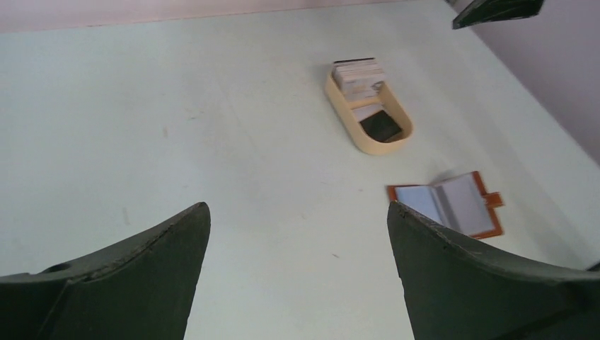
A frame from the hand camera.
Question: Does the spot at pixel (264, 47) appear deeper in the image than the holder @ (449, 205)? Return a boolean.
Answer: true

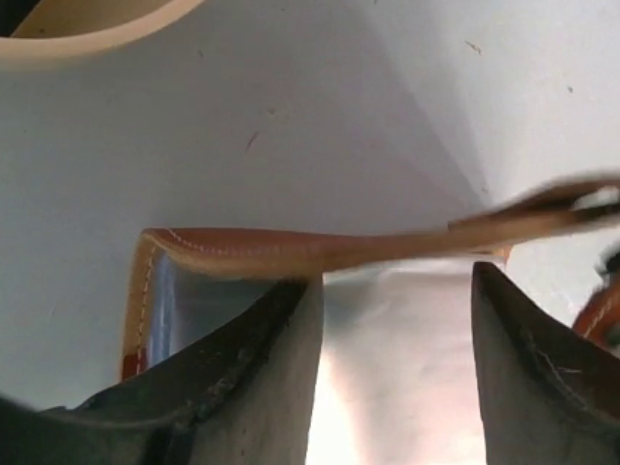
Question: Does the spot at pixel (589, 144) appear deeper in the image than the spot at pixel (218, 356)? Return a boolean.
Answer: true

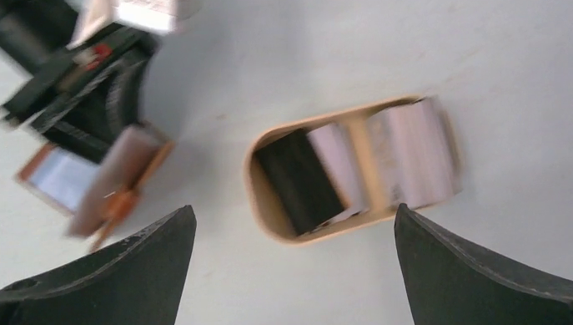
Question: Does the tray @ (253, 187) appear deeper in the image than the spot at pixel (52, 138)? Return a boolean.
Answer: true

